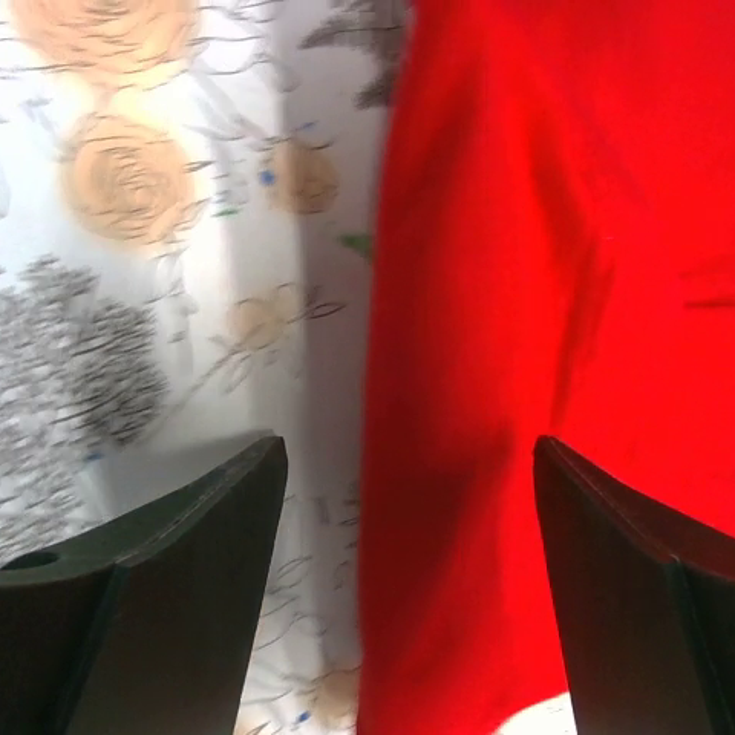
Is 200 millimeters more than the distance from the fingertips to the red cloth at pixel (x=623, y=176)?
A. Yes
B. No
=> A. Yes
